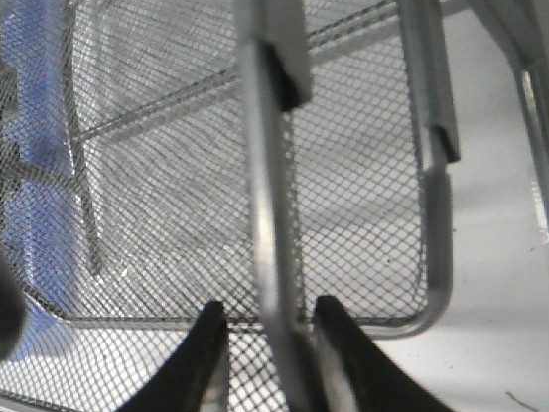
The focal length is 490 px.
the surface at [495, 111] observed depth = 17.5 cm.
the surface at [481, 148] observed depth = 17.7 cm.
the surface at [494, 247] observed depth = 17.3 cm.
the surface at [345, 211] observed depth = 21.1 cm.
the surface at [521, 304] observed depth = 16.8 cm.
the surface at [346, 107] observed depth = 20.9 cm.
